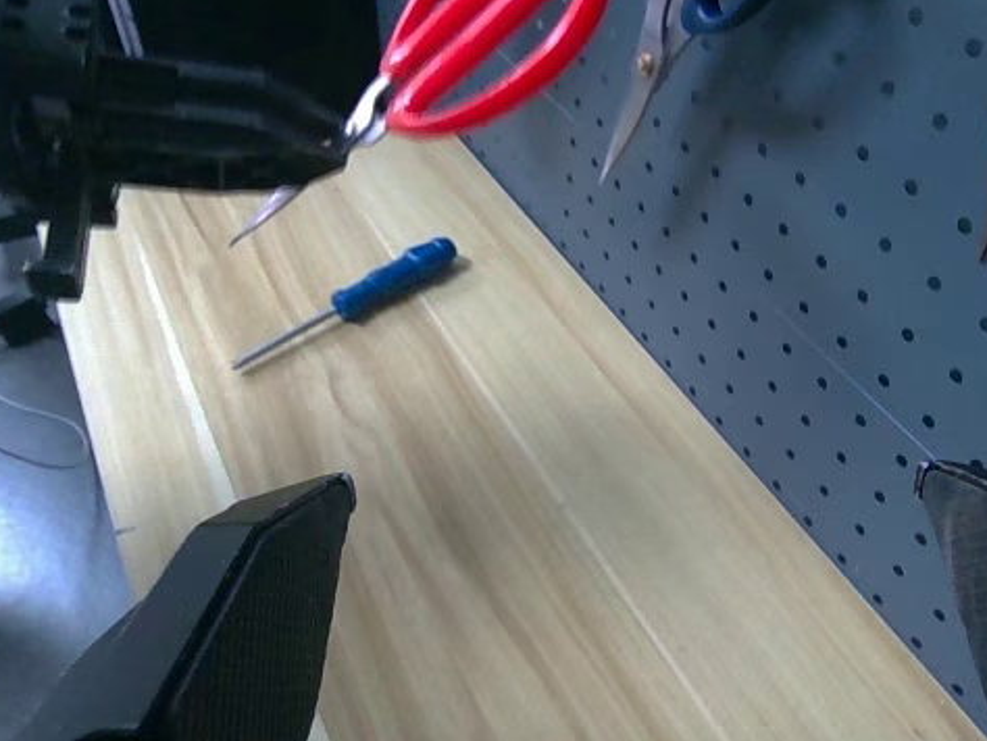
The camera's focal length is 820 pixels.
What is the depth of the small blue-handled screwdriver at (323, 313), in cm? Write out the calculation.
Actual size: about 14.7 cm
Edges: (238, 358), (454, 247)
Size in pixels = sqrt((454 - 238)^2 + (358 - 247)^2) = 243 px
Distance from the camera = focal length * actual size / size in pixels = 820 * 14.7 / 243 = 49.6 cm
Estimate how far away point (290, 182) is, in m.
0.258
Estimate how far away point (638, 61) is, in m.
0.334
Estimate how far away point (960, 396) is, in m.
0.283
